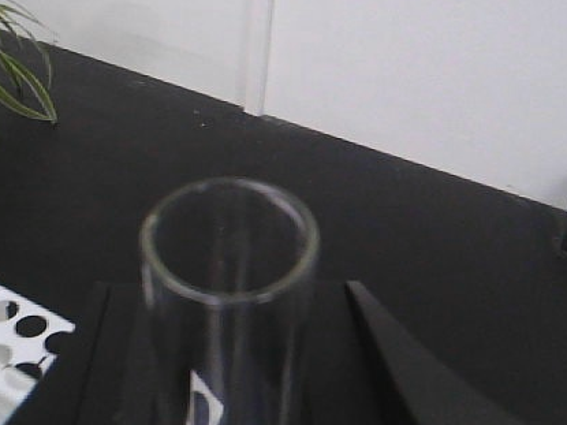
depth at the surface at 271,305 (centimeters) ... 8
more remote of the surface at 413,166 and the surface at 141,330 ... surface at 413,166
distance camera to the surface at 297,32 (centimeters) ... 90
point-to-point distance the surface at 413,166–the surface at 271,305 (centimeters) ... 84
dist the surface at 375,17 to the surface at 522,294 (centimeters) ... 37
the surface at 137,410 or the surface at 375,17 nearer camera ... surface at 137,410
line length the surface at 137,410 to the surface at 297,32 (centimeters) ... 86
